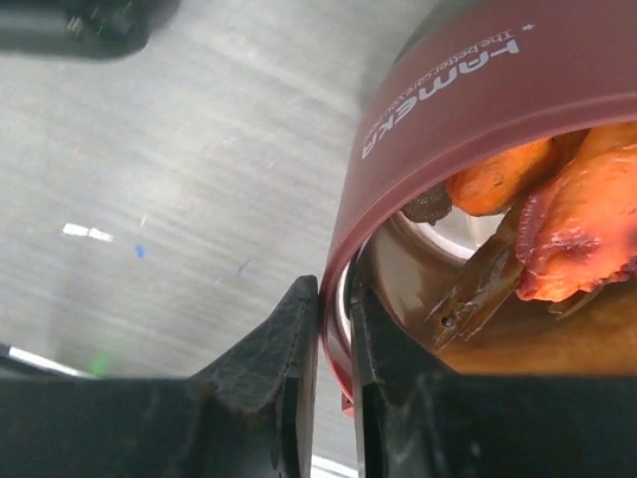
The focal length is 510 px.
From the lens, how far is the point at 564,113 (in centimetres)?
8.8

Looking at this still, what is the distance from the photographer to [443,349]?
0.529 ft

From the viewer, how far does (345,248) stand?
4.51 inches

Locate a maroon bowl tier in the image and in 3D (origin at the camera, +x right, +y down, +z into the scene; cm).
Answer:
(559, 58), at (4.9, -3.7, 10.1)

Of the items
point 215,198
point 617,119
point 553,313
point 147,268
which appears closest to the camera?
point 617,119

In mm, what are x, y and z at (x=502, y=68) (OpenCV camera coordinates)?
(40, -37, 107)

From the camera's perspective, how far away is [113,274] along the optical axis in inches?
11.79

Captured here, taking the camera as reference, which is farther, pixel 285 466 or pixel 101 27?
pixel 101 27

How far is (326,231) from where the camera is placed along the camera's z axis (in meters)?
0.25

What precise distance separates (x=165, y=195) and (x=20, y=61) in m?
0.08

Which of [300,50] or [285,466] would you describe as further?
[300,50]

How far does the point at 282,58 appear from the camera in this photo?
19.3cm

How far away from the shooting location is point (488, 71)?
0.359 feet

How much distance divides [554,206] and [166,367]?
0.977 ft

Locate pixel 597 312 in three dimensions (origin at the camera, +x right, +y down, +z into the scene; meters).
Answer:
(0.094, 0.025, 0.168)

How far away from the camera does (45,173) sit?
0.25 m

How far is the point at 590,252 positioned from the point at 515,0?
0.07 metres

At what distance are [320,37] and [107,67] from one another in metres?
0.09
